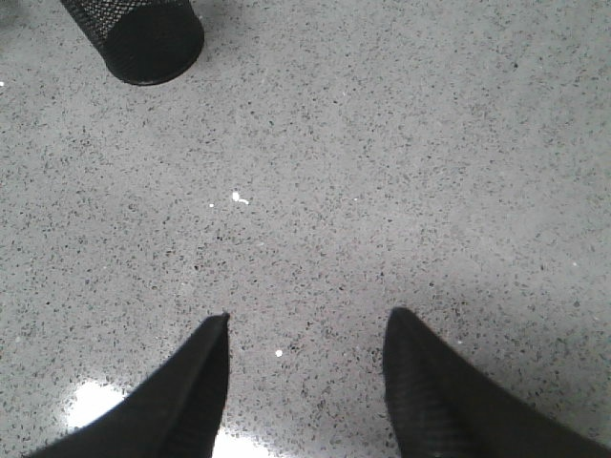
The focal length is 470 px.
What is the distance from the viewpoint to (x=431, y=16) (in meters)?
0.37

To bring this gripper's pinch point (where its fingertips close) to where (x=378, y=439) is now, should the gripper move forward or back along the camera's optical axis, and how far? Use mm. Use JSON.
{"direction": "forward", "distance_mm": 146}

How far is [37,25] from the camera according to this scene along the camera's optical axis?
404mm

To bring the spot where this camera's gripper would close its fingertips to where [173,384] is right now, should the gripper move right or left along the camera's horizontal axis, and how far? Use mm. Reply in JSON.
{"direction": "left", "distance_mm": 24}

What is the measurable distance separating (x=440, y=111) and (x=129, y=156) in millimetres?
229

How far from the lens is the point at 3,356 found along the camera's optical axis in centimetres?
30.1

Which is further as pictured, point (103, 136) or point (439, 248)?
point (103, 136)

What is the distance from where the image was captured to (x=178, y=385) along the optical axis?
0.267 feet

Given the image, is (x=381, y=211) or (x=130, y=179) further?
(x=130, y=179)

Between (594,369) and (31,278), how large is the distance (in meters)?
0.35

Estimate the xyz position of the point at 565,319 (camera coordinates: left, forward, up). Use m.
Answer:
(-0.150, 0.277, -0.059)

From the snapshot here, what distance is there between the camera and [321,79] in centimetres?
35.6

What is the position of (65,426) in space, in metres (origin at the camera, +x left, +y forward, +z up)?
(0.146, 0.282, -0.124)

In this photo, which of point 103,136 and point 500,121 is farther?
point 103,136

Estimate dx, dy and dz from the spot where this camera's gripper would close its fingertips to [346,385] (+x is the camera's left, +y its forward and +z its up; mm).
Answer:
(-21, 158, -65)

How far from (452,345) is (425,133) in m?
0.15

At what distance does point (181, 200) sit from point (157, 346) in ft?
0.33

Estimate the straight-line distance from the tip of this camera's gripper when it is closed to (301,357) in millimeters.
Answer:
174

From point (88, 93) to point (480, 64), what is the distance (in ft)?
0.99

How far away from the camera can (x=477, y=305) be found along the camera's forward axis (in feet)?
0.93

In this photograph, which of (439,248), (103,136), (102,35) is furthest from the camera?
(103,136)

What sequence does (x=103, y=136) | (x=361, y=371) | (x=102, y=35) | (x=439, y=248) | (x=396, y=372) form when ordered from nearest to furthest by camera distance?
(x=396, y=372), (x=361, y=371), (x=439, y=248), (x=102, y=35), (x=103, y=136)

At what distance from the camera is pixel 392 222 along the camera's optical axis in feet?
1.01

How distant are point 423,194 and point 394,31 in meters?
0.14

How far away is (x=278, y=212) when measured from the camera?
1.047ft

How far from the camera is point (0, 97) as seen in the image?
0.38 meters

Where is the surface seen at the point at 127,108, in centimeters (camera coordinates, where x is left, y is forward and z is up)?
(14.0, 36.3, 8.5)
